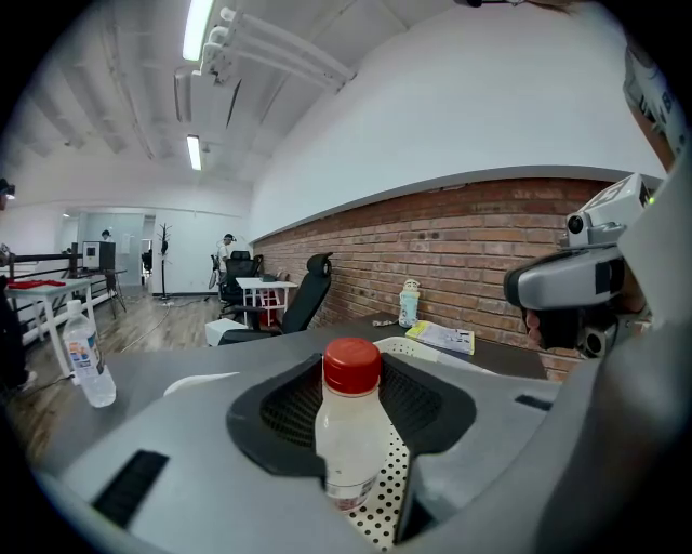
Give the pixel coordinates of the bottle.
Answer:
(351,422)

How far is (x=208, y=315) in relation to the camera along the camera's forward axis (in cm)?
234.5

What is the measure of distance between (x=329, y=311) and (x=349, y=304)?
0.892ft

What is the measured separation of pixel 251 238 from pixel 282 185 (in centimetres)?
211.9

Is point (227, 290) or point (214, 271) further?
point (214, 271)

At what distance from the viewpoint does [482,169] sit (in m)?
0.445

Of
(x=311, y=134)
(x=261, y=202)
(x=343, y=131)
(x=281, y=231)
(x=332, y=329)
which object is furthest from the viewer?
(x=261, y=202)

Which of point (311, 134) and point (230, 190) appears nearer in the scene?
point (311, 134)

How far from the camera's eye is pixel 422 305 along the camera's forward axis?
0.787 m

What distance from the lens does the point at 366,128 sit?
2.870 ft

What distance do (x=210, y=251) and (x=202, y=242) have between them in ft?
0.975

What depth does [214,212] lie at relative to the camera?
3402 mm

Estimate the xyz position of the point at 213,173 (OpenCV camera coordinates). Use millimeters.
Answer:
(-3542, -2741, 3164)

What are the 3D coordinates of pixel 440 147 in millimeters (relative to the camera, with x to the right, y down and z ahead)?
(416, -578, 556)

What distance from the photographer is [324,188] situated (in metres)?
1.206

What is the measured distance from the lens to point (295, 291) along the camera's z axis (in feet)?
6.154

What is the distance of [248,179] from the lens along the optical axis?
3653mm

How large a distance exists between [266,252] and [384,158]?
279.4 cm
